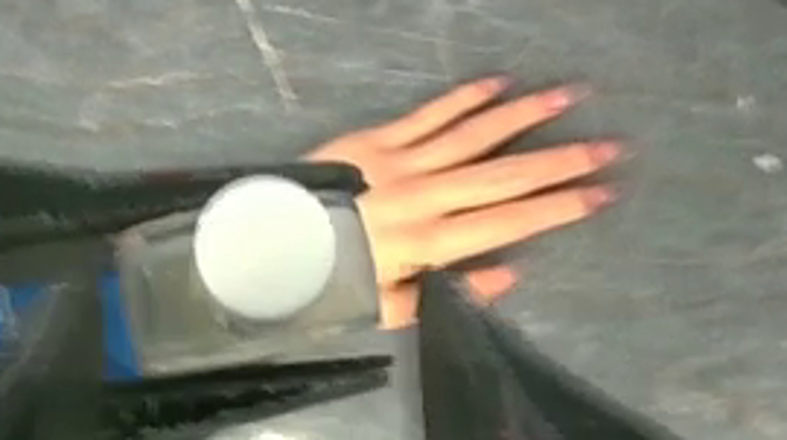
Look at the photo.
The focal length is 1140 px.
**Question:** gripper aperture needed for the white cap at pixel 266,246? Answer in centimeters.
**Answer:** 1.6 centimeters

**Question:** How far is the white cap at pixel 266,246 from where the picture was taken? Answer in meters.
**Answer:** 0.126 meters

